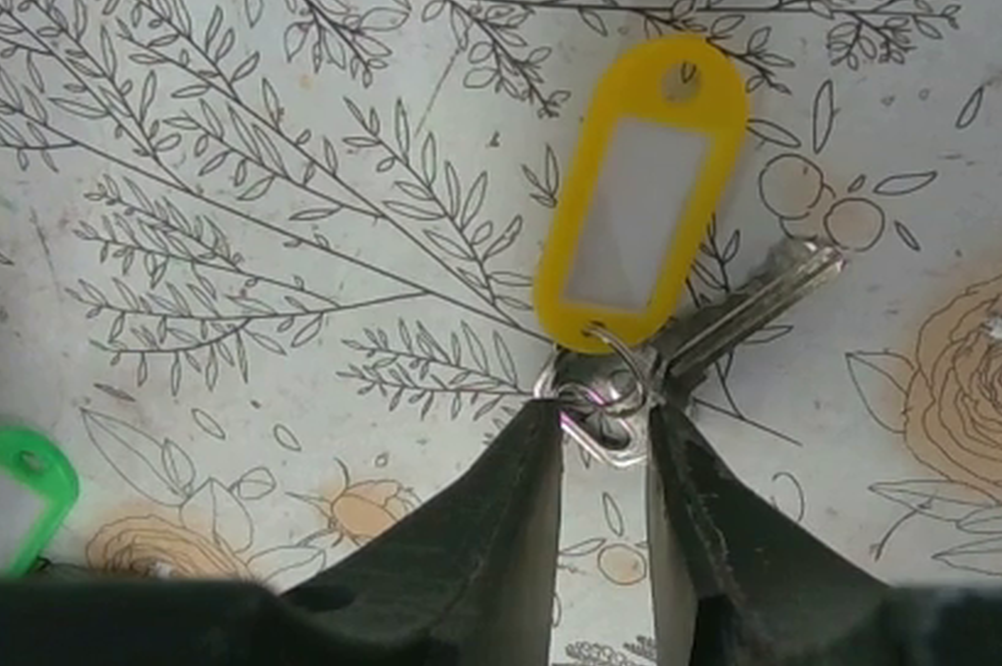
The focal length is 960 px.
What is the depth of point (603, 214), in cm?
13.7
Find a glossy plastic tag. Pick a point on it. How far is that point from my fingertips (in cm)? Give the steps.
Where the fingertips would meet: at (602, 424), depth ≈ 14.9 cm
Glossy plastic tag: at (660, 140), depth ≈ 13.1 cm
Forward = object depth − fingertip depth = 13.1 − 14.9 = -1.8 cm
Right of the fingertips ≈ 0.8 cm
Down from the fingertips ≈ -4.1 cm
Straight-line distance = √(forward² + right² + down²) = √((-1.8)² + 0.8² + (-4.1)²) = 4.5 cm
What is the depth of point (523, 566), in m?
0.084
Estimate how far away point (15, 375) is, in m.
0.179
